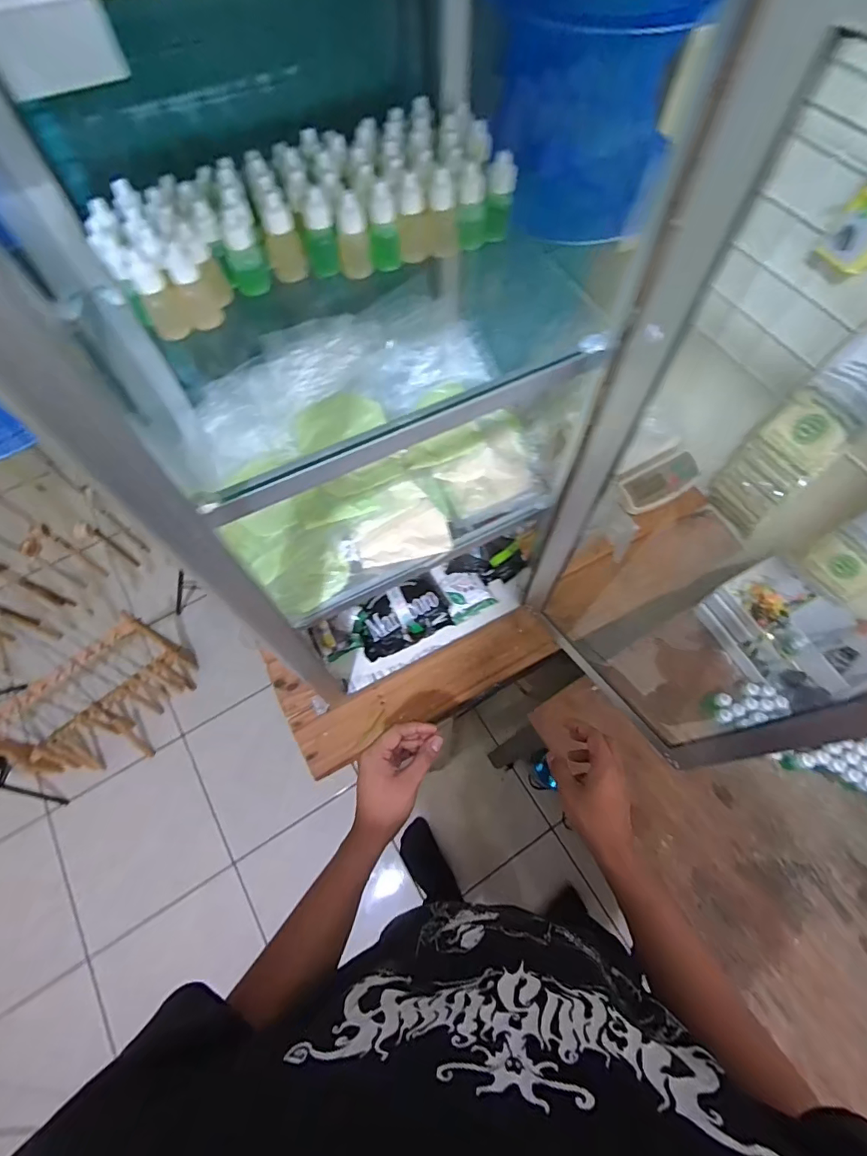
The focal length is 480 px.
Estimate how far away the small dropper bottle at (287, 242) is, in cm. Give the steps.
Edge pixels: (270, 193), (296, 283)
Real size: about 7.2 cm
Size in pixels = sqrt((296 - 270)^2 + (283 - 193)^2) = 94 px
Distance from the camera = focal length * real size / size in pixels = 480 * 7.2 / 94 = 36.8 cm
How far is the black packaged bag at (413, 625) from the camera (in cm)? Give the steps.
Edge pixels: (361, 642), (444, 598)
Real size: about 13.1 cm
Size in pixels = sqrt((444 - 361)^2 + (642 - 598)^2) = 94 px
Distance from the camera = focal length * real size / size in pixels = 480 * 13.1 / 94 = 66.9 cm
